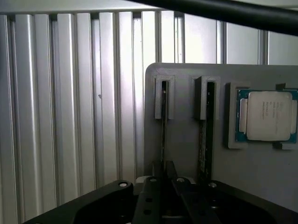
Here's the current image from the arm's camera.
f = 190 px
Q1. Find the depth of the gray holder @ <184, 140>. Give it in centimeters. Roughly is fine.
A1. 17 cm

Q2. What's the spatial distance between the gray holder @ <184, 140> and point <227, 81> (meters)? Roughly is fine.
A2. 0.07 m

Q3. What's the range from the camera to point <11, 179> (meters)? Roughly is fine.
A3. 0.18 m

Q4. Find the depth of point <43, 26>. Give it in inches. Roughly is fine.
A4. 7 in

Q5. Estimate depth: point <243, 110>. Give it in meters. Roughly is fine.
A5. 0.16 m

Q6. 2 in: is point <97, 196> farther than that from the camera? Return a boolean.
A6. true

